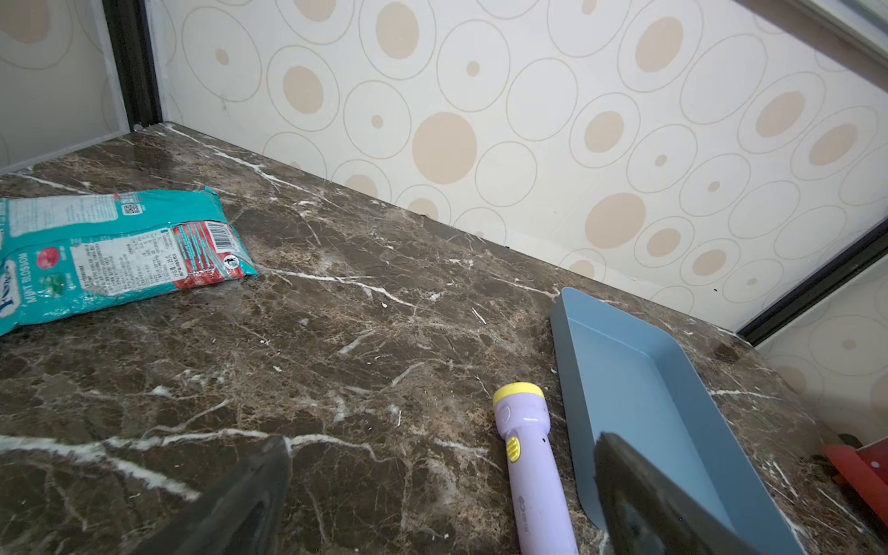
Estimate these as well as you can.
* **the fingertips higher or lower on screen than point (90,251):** Lower
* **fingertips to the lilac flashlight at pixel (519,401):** 7 inches
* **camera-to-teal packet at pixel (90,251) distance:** 9 inches
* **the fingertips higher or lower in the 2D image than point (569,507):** Higher
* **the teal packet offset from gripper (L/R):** Left: 10 inches
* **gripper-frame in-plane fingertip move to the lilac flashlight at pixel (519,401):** Right: 3 inches, down: 4 inches
